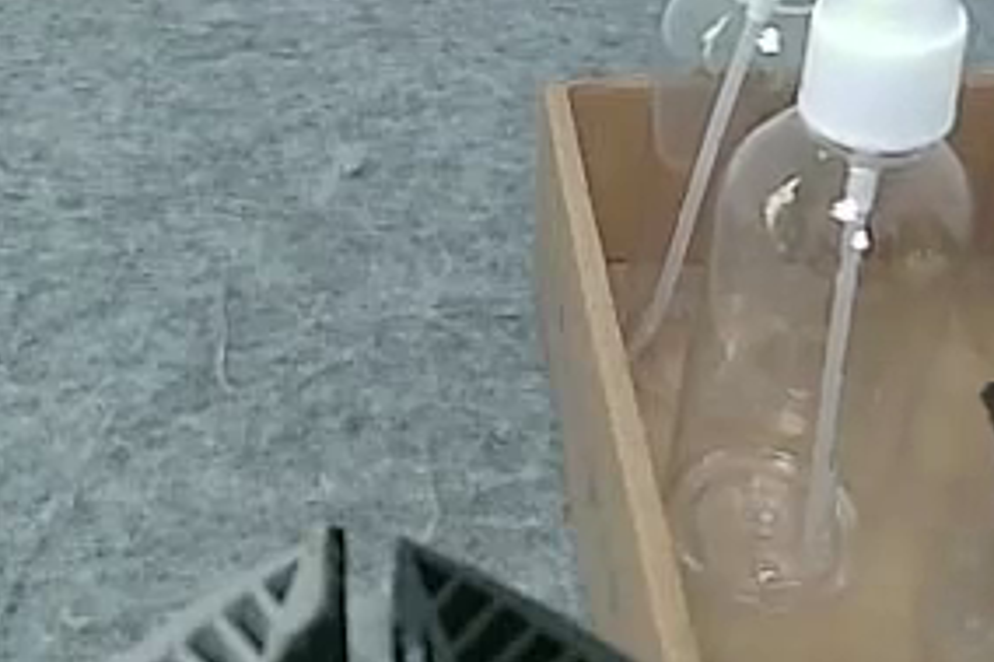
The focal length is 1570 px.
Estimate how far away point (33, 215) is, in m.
0.379
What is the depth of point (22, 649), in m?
0.287
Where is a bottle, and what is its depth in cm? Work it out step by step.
Location: (845, 201)
Opposite edges: (719, 204), (963, 250)
Span in the image = sqrt((963 - 719)^2 + (250 - 204)^2) = 248 px
Actual span: about 4.0 cm
Distance from the camera = focal length * actual span / span in the image = 1570 * 4.0 / 248 = 25.3 cm
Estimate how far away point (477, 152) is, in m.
0.404
